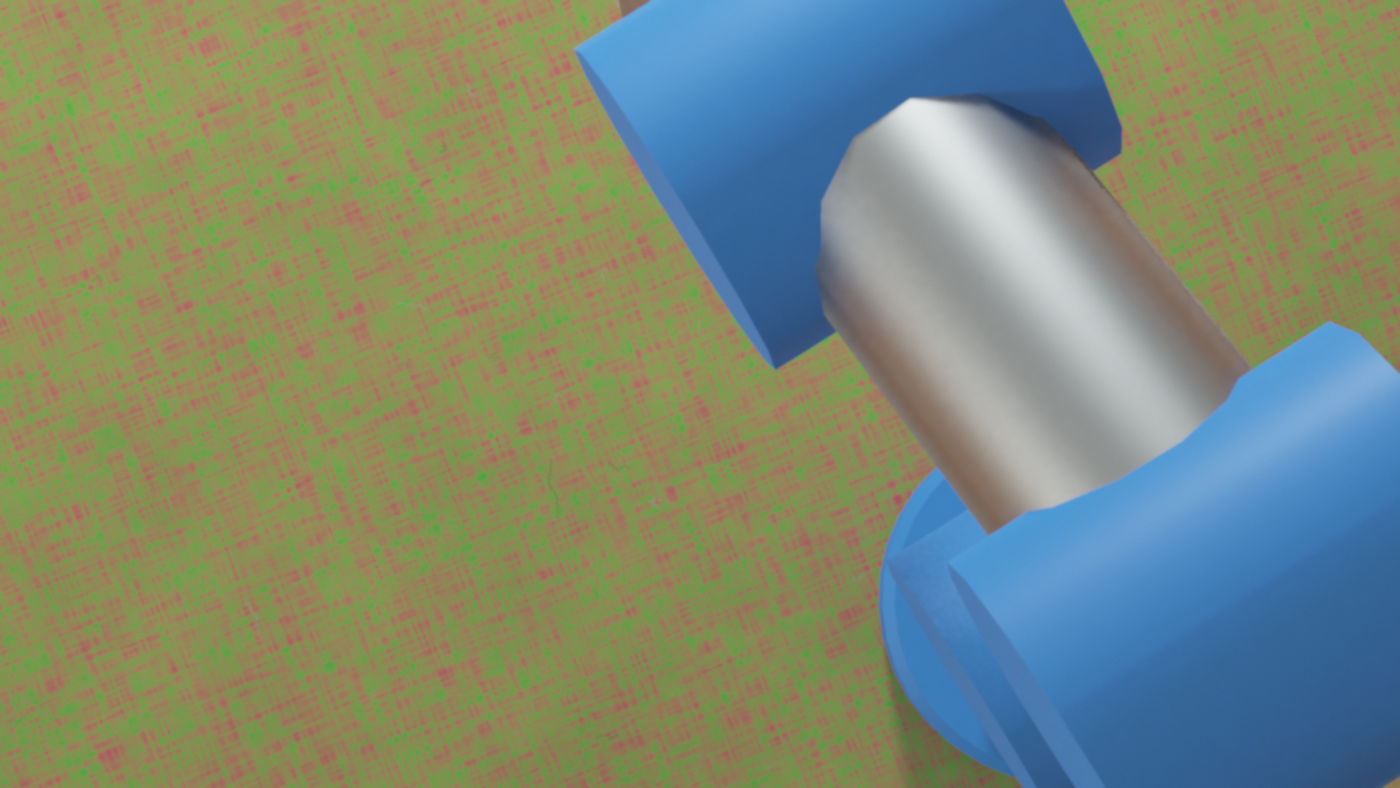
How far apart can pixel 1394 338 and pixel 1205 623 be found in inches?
20.05

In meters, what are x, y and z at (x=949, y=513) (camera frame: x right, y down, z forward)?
(0.088, 0.042, 1.204)

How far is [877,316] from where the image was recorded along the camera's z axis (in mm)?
841

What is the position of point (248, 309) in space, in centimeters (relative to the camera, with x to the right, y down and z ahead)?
(-16.5, -3.1, 124.3)

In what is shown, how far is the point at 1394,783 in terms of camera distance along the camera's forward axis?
1.234 m

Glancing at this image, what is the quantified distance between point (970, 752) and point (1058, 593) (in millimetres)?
441

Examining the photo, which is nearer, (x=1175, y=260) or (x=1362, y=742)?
(x=1362, y=742)

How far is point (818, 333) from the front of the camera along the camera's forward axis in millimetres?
884

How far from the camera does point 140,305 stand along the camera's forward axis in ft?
4.077

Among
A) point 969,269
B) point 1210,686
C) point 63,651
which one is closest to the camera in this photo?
point 1210,686

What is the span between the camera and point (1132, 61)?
1.247 m

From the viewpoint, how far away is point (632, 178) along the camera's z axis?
49.02 inches

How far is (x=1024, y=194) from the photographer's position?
0.831 meters

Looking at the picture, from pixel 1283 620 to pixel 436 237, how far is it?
0.547m

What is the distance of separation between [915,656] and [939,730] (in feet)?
0.091

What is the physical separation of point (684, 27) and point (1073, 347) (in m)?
0.135

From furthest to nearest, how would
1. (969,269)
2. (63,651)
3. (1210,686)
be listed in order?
(63,651) > (969,269) > (1210,686)

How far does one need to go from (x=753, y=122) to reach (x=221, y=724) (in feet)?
1.544

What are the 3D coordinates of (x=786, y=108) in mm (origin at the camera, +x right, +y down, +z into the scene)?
(22, -71, 846)

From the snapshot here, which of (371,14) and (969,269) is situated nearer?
(969,269)

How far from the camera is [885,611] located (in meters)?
1.206

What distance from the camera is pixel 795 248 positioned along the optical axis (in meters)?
0.853

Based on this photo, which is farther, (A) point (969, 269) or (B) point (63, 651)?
(B) point (63, 651)
